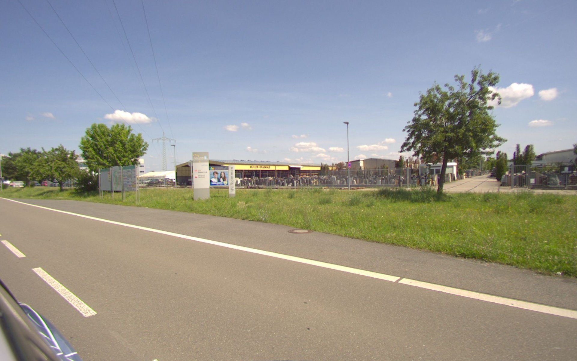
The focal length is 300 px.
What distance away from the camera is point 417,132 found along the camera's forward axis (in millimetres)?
14219

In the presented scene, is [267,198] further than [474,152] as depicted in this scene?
Yes

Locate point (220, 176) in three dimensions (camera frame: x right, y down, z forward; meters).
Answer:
(-4.07, -0.20, 19.28)

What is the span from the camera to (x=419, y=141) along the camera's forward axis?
15.5 m

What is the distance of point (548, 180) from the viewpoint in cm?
2895

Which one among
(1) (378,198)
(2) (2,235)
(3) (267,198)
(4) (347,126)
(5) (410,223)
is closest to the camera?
(5) (410,223)

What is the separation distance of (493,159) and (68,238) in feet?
50.0

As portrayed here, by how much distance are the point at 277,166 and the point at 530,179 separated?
46.8 metres

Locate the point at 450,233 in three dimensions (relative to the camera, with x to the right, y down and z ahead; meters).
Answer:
(4.20, 1.33, 7.56)

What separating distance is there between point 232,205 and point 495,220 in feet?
34.5

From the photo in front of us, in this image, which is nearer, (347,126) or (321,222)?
(321,222)

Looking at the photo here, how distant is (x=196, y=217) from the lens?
1361 centimetres

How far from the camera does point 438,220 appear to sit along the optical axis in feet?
29.7

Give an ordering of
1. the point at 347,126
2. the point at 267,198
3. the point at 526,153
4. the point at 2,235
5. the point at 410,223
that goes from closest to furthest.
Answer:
the point at 410,223 → the point at 2,235 → the point at 267,198 → the point at 347,126 → the point at 526,153

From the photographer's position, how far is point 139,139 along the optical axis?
104 ft

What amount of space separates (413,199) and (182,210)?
467 inches

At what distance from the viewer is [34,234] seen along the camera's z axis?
9.50 meters

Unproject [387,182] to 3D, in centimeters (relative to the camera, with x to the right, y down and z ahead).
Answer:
(1111, 31, 3218)

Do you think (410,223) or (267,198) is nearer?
(410,223)

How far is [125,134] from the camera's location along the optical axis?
3048 centimetres

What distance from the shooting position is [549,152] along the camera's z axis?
51941 millimetres

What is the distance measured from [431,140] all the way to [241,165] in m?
45.4

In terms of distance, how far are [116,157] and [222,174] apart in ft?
53.0
